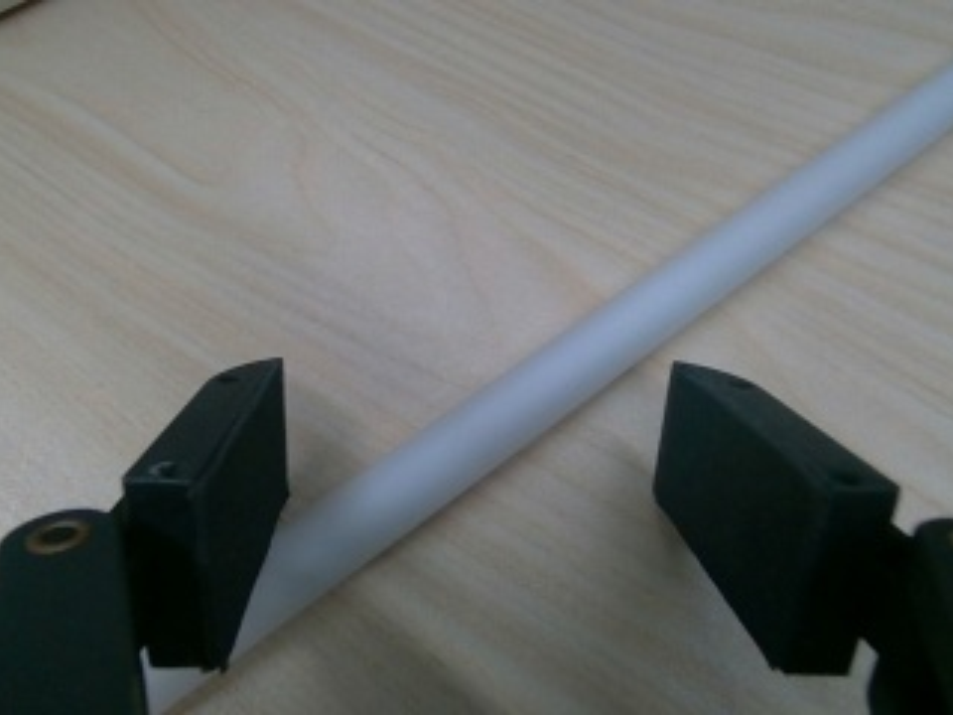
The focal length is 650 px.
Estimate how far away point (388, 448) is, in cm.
11.0
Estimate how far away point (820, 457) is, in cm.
6.6
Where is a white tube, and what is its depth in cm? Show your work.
Location: (677, 284)
Endpoints: (607, 301), (646, 354)
Size in the image = √((646 - 607)² + (354 - 301)²) = 66 px
Actual size ≈ 1.2 cm
Distance = focal length × actual size / size in the image = 650 × 1.2 / 66 = 11.8 cm
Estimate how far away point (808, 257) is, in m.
0.130
